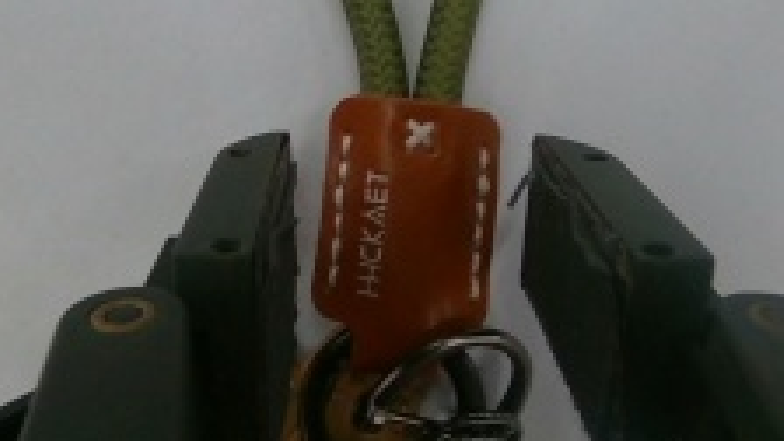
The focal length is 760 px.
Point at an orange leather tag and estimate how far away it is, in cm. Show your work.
Pixel: (404, 264)
Opposite edges: (393, 365), (417, 104)
Span in pixels = sqrt((417 - 393)**2 + (365 - 104)**2) = 262 px
True span ~ 3.8 cm
Distance = focal length * true span / span in pixels = 760 * 3.8 / 262 = 11.0 cm
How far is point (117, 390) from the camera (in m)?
0.06
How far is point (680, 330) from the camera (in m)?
0.07
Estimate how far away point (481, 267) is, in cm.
10.6
